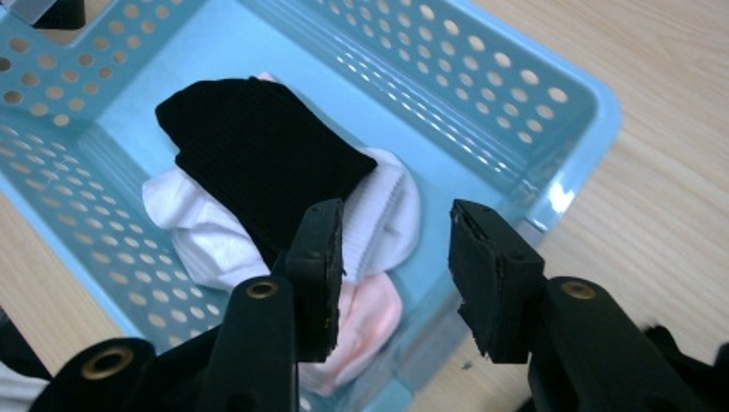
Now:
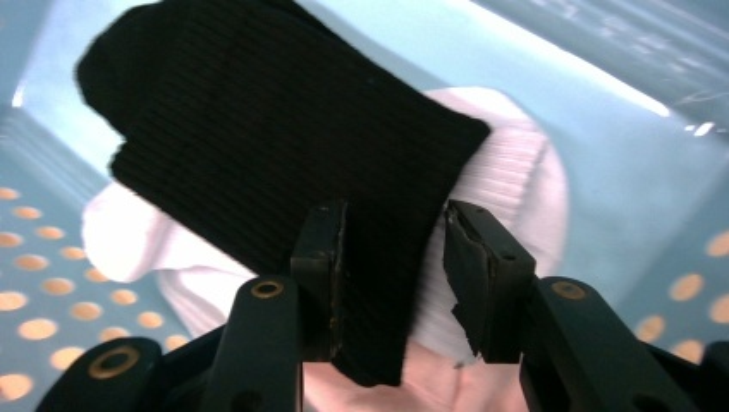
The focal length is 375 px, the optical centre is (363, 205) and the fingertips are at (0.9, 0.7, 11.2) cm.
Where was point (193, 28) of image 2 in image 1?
[238, 96]
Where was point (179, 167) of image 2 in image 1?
[215, 162]
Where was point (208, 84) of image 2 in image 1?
[240, 124]
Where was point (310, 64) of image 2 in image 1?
[292, 121]
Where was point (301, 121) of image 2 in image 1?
[284, 149]
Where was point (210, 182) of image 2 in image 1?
[229, 175]
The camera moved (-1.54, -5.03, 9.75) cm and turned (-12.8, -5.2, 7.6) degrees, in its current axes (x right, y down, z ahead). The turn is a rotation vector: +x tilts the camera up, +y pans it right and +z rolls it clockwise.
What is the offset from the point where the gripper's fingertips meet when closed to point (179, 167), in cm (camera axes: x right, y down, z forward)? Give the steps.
Same point in image 1: (215, 162)
Lens distortion: small
Corrected for the turn = (215, 162) rotated by (12.8, 5.2, -7.6) degrees = (237, 95)
Shift in y = 95 - 167 = -72 px
Pixels from centre = 95 - 205 = -110 px
Depth = (focal length × move down - pixels from centre × move ahead) / shift = (375 × (-5.03) - (-110) × 9.75) / (-72) = (-1886.25 - (-1072.5)) / (-72) = -813.75 / (-72) = 11.3 cm
Right of the camera = (x - centre x) × depth / focal length = (179 - 363) × 11.3 / 375 = -5.5 cm
Down from the camera = (y - centre y) × depth / focal length = (167 - 205) × 11.3 / 375 = -1.1 cm
Offset = (right, down, depth) - fingertips = (-5.5, -1.1, 11.3) - (0.9, 0.7, 11.2) = (-6.4, -1.8, 0.1) cm
Between the fingers? no
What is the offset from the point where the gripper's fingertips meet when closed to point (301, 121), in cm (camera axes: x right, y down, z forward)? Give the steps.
Same point in image 1: (284, 149)
Lens distortion: small
Corrected for the turn = (284, 149) rotated by (12.8, 5.2, -7.6) degrees = (303, 70)
Shift in y = 70 - 121 = -51 px
Pixels from centre = 70 - 205 = -135 px
Depth = (focal length × move down - pixels from centre × move ahead) / shift = (375 × (-5.03) - (-135) × 9.75) / (-51) = (-1886.25 - (-1316.25)) / (-51) = -570 / (-51) = 11.2 cm
Right of the camera = (x - centre x) × depth / focal length = (301 - 363) × 11.2 / 375 = -1.9 cm
Down from the camera = (y - centre y) × depth / focal length = (121 - 205) × 11.2 / 375 = -2.5 cm
Offset = (right, down, depth) - fingertips = (-1.9, -2.5, 11.2) - (0.9, 0.7, 11.2) = (-2.8, -3.2, 0.0) cm
Between the fingers? no
